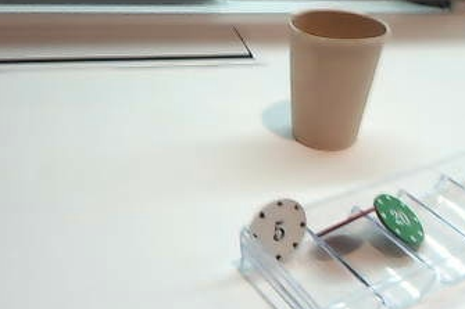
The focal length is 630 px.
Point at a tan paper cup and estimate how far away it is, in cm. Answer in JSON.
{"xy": [335, 78], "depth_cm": 44.2}
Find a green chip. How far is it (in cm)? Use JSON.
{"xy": [400, 219], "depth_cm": 37.9}
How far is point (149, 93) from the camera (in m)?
0.531
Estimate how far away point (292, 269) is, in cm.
34.9
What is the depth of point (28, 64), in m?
0.558
